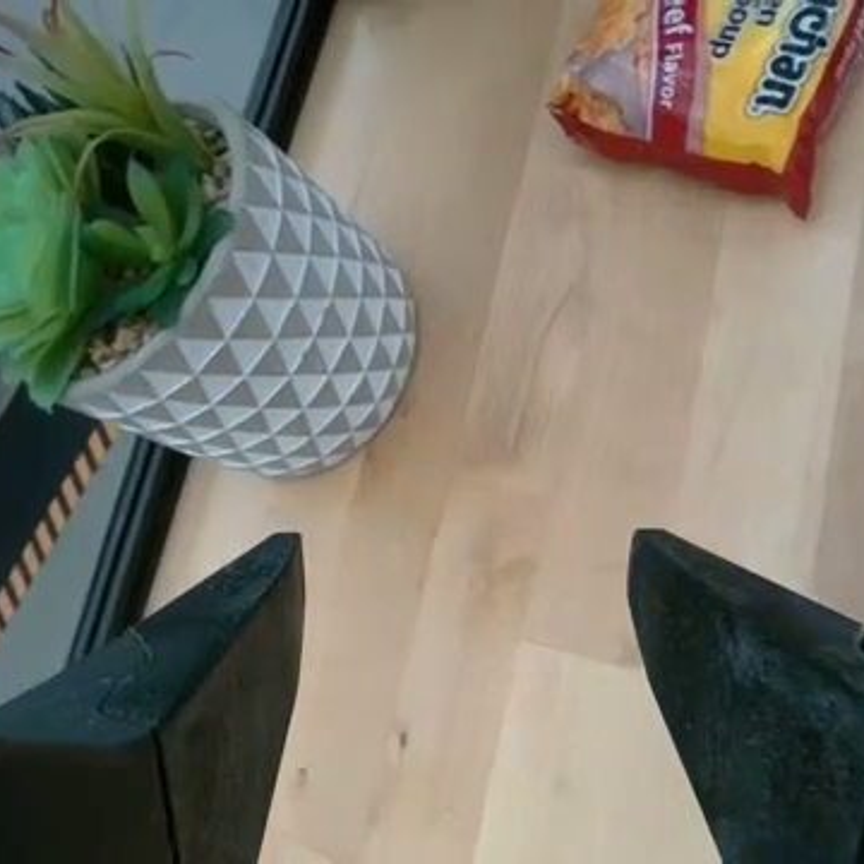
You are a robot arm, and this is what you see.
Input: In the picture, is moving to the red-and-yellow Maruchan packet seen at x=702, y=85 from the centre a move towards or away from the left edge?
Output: Away from
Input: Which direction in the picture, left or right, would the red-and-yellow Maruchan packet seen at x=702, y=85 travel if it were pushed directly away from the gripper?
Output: Right
